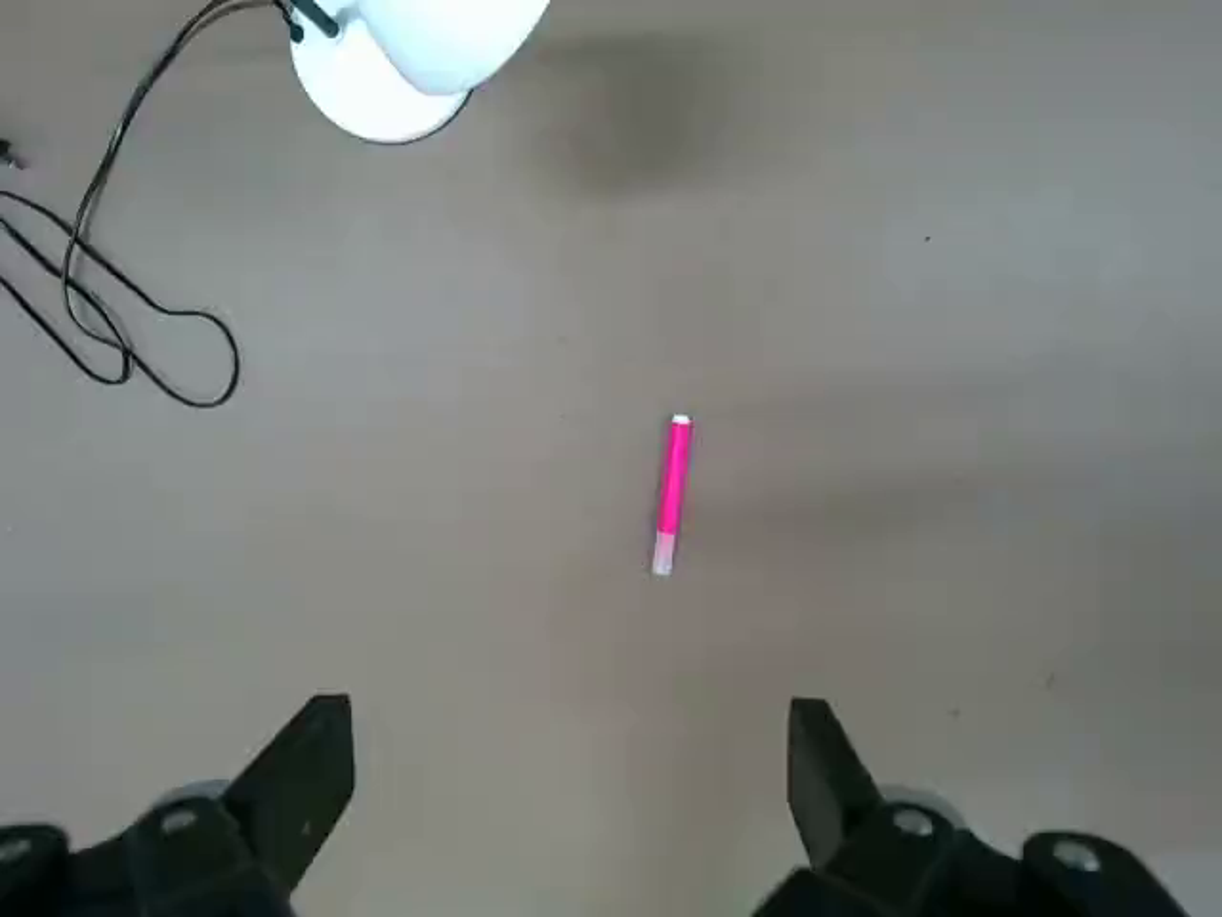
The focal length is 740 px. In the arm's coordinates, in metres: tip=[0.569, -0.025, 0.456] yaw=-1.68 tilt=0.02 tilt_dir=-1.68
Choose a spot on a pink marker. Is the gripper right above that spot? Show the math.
Pink marker: pixel (680, 425)
Where the gripper would land: (600, 461)
Error right in the image ≈ 0.064 m
Error up in the image ≈ 0.030 m
Image right, in the arm's axes = (cos(yaw), sin(yaw)) = (cos(-1.68), sin(-1.68)) = (-0.109, -0.994)
Image up, in the arm's axes = (-sin(yaw), cos(yaw)) = (0.994, -0.109)
Move = error right · image right + error up · image up = 0.064 · (-0.109, -0.994) + 0.030 · (0.994, -0.109) = (0.023, -0.067) m
New position = tip + move = (0.569, -0.025) + (0.023, -0.067) = (0.592, -0.092) m
Distance to move = √(0.023² + (-0.067)²) = 0.071 m
Lined up (within 0.02 m)? 0.071 ≥ 0.02, so no
